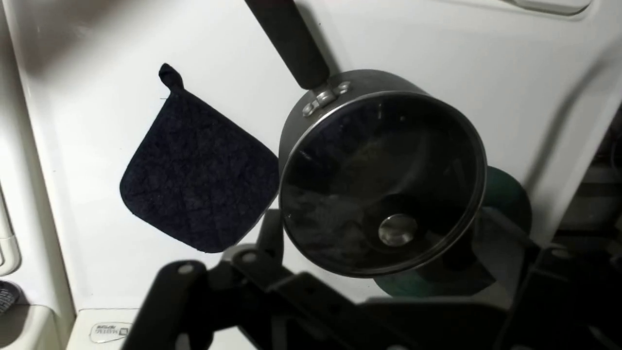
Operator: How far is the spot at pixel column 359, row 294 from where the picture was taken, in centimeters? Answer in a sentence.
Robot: Seen from the camera, the spot at pixel column 359, row 294 lies at a depth of 54 cm.
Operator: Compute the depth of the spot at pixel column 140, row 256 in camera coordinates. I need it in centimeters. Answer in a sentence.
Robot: In camera coordinates, the spot at pixel column 140, row 256 has a depth of 46 cm.
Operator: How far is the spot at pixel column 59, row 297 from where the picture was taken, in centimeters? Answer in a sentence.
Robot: In camera coordinates, the spot at pixel column 59, row 297 has a depth of 48 cm.
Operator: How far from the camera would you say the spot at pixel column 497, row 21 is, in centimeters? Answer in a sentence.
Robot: From the lens, the spot at pixel column 497, row 21 is about 38 cm away.
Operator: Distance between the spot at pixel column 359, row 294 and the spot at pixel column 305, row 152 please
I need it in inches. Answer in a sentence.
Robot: Between the spot at pixel column 359, row 294 and the spot at pixel column 305, row 152, the distance is 13 in.
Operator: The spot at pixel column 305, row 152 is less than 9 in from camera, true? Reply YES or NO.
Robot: NO
